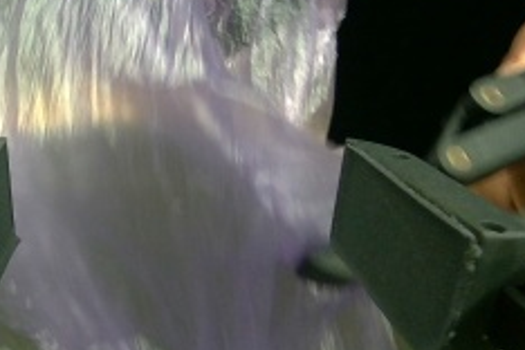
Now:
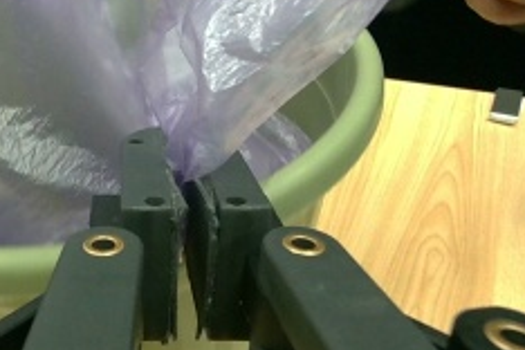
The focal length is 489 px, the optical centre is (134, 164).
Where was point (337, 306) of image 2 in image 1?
on the gripper
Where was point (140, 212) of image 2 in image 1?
moved
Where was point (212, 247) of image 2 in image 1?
on the gripper
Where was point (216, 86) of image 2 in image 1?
out of view
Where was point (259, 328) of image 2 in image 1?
on the gripper
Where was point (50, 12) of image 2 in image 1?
out of view
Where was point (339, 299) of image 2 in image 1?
on the gripper
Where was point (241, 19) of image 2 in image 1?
out of view
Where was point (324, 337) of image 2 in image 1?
on the gripper
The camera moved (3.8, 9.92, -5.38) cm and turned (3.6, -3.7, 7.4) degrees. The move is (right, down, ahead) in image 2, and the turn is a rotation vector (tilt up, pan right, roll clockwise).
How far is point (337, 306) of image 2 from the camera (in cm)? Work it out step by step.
Match in image 1: it moves with the camera, so can't triangulate
Depth ≈ 5.9 cm
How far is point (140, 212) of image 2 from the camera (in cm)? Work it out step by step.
Match in image 1: it moved, so can't triangulate
Depth ≈ 7.8 cm
